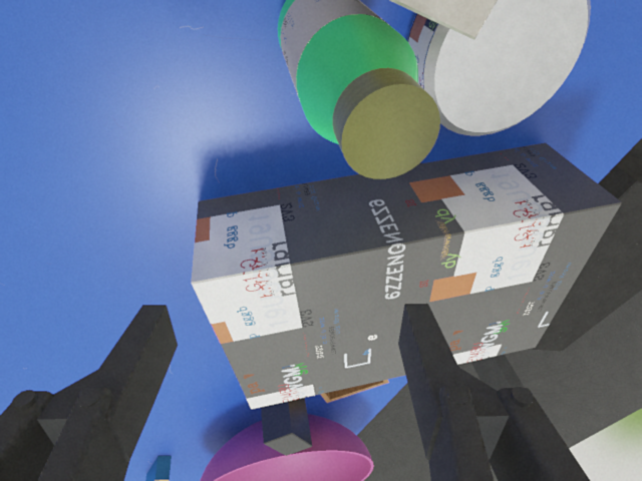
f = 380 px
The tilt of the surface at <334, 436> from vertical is 19 degrees.
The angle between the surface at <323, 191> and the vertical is 0 degrees.
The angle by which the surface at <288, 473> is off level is 46 degrees.
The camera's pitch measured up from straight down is 44 degrees.
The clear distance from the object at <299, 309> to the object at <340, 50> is 6.9 cm.
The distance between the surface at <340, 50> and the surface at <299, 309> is 15.0 cm.
